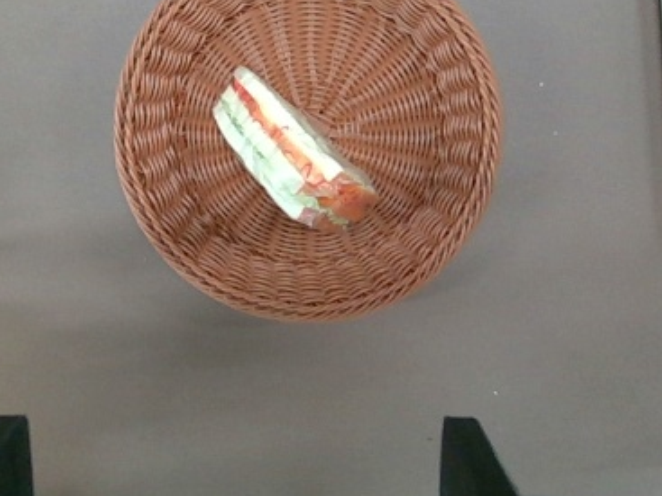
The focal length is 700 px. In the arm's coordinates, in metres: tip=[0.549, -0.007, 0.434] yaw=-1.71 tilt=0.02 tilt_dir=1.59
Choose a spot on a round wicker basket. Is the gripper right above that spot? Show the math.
Round wicker basket: pixel (338, 22)
Going straight down, the gripper lands at: (282, 202)
Offset right in the picture ≈ 0.043 m
Offset up in the picture ≈ 0.127 m
Picture right, in the arm's axes = (cos(yaw), sin(yaw)) = (cos(-1.71), sin(-1.71)) = (-0.139, -0.990)
Picture up, in the arm's axes = (-sin(yaw), cos(yaw)) = (0.990, -0.139)
Move = offset right × picture right + offset up × picture up = 0.043 × (-0.139, -0.990) + 0.127 × (0.990, -0.139) = (0.120, -0.060) m
New position = tip + move = (0.549, -0.007) + (0.120, -0.060) = (0.669, -0.067) m
Distance to move = √(0.120² + (-0.060)²) = 0.134 m
Lined up (within 0.02 m)? 0.134 ≥ 0.02, so no
